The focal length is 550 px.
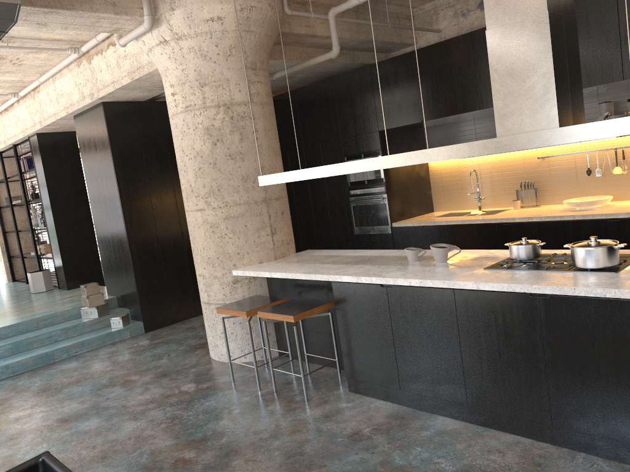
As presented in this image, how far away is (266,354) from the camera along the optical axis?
541 cm

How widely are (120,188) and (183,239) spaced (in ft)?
3.61

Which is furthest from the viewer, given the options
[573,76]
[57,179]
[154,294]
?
[57,179]

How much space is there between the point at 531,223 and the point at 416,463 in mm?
3505

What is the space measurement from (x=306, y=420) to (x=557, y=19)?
3045 mm

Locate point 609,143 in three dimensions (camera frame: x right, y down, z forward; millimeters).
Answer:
(3278, -1031, 6075)

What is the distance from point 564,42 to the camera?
3.13 m

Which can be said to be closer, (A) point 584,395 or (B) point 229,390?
(A) point 584,395

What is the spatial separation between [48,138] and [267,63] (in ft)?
16.3

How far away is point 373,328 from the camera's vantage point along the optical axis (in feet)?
13.1

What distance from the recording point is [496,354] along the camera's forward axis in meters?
3.28

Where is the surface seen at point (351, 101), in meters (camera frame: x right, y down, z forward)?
(0.49, -1.81, 7.33)

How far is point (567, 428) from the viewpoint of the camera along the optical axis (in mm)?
3043

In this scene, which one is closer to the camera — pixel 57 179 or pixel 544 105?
pixel 544 105

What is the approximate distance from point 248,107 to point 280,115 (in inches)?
127

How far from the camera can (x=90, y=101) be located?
22.2ft

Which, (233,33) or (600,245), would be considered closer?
(600,245)

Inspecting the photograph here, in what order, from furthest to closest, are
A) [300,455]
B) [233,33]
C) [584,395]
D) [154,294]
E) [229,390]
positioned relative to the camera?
[154,294] → [233,33] → [229,390] → [300,455] → [584,395]

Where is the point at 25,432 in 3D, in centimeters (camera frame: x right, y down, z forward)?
(-236, 161, 444)

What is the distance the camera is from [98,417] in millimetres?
4546

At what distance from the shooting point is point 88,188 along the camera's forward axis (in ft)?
25.1

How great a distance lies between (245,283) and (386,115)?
3.03 m

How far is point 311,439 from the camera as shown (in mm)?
3635
